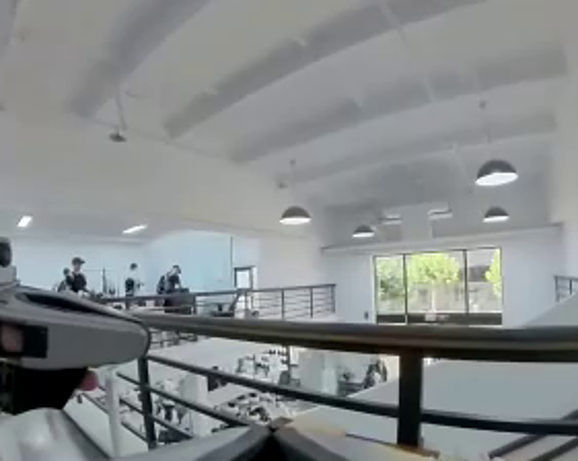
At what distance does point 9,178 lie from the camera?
3307mm

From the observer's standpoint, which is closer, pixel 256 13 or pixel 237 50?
pixel 256 13

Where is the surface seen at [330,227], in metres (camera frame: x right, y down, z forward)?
(0.845, -0.068, 6.367)

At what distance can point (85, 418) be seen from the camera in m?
1.904

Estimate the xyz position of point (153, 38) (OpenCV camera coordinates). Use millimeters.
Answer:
(-1313, -1935, 2730)

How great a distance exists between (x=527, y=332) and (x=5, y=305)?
2.778 feet

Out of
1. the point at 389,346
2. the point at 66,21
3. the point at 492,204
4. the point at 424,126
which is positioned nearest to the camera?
the point at 389,346

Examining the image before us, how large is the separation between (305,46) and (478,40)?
2011mm

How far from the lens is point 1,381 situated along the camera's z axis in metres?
0.149

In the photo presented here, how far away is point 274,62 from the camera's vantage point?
3.648m

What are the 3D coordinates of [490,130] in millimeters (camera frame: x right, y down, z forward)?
(3381, -1747, 4718)

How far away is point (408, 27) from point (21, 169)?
5.017m

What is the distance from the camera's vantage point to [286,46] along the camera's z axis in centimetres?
341.7

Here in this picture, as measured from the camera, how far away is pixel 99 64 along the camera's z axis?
3.061 meters

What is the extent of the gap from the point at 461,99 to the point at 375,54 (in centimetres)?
156.8

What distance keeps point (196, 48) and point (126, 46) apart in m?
0.763

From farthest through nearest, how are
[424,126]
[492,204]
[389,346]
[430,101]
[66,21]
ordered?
[492,204] > [424,126] > [430,101] > [66,21] > [389,346]

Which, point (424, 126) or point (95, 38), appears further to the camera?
point (424, 126)

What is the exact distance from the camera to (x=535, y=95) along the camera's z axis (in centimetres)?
374.9

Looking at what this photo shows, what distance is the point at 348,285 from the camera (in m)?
6.108

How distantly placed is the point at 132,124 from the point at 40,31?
233.7 centimetres

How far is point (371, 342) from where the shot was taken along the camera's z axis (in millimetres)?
779

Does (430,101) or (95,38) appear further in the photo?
(430,101)
